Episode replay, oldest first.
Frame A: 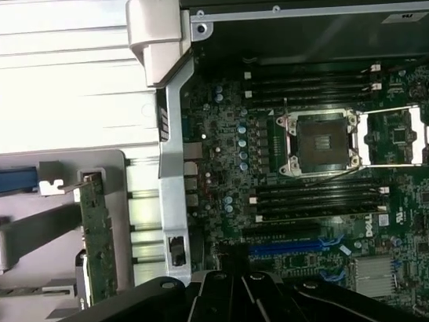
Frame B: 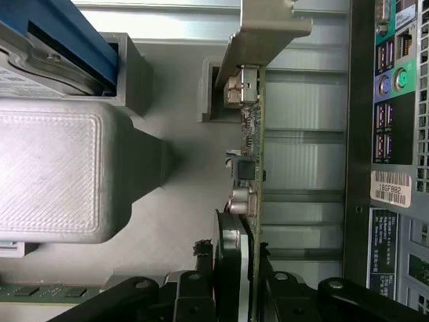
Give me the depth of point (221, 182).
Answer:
201 millimeters
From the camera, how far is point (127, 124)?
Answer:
70 millimeters
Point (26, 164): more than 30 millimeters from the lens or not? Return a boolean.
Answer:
True
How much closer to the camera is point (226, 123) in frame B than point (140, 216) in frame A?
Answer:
171 millimeters
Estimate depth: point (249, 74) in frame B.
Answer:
124 millimeters
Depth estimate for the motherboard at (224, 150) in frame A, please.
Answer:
352 millimeters
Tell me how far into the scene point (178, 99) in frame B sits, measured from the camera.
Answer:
200 millimeters
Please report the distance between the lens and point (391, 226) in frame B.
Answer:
191 millimeters
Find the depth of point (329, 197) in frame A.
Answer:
354 millimeters
